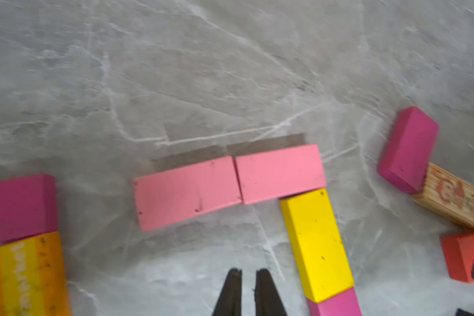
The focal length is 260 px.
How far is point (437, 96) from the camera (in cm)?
24.5
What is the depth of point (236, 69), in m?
0.199
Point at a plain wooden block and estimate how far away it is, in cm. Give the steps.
Location: (448, 196)
Opposite edges: (445, 217), (464, 181)
Apparent size = √((464 - 445)² + (217 - 181)²) = 41 px
Physical size ≈ 3.2 cm
Distance from the camera = focal length · physical size / apparent size = 260 · 3.2 / 41 = 20.3 cm
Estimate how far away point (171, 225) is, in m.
0.164
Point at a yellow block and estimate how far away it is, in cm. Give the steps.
Location: (307, 209)
Opposite edges: (294, 253), (341, 239)
Apparent size = √((341 - 294)² + (253 - 239)²) = 49 px
Physical size ≈ 3.3 cm
Distance from the camera = focal length · physical size / apparent size = 260 · 3.3 / 49 = 17.5 cm
